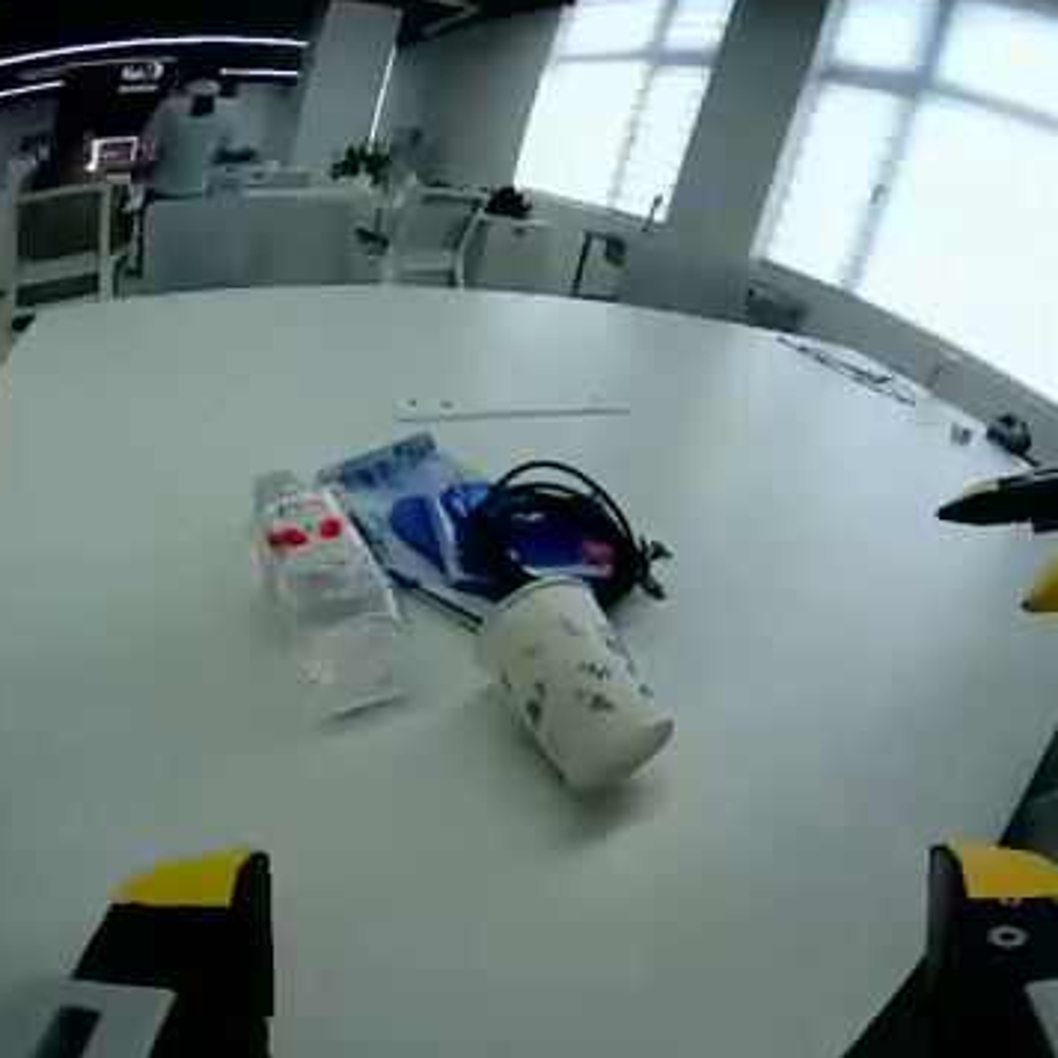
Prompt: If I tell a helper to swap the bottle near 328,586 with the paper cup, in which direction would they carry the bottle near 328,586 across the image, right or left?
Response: Right

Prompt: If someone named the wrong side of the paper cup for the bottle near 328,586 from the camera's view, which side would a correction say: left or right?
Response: Left

